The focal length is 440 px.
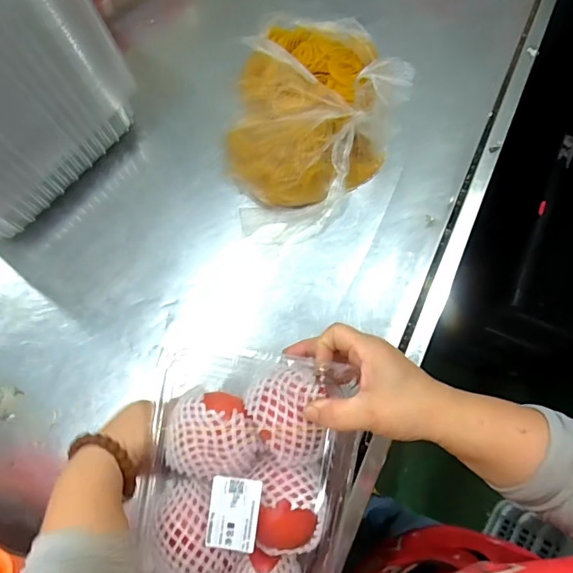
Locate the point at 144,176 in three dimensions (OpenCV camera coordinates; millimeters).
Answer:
(-187, -144, 580)

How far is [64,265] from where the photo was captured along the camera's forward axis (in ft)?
1.789

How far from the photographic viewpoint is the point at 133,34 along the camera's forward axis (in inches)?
24.42

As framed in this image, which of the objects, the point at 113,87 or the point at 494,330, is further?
the point at 494,330

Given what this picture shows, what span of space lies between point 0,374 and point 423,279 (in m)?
0.502

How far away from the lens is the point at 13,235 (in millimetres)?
536

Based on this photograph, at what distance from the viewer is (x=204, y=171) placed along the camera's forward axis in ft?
1.878

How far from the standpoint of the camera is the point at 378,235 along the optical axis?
21.50 inches

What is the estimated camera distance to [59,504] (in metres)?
0.337

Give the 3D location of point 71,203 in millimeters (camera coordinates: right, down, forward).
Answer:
(-279, -108, 572)

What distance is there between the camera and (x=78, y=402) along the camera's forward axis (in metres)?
0.493

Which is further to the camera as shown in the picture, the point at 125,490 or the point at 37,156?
the point at 37,156

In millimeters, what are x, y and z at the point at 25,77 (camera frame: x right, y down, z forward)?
(-249, -199, 421)

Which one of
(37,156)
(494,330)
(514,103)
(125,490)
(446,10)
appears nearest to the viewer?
(125,490)

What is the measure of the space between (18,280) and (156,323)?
0.601ft

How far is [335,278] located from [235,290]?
0.121m

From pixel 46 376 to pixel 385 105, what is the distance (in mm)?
482

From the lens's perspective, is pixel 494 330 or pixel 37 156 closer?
pixel 37 156

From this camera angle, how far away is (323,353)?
372mm

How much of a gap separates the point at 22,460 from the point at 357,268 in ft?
1.431

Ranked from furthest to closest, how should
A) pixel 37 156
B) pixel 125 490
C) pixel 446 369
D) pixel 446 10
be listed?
pixel 446 369
pixel 446 10
pixel 37 156
pixel 125 490

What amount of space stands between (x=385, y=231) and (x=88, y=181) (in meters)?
0.390

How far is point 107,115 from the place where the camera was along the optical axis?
0.519 metres
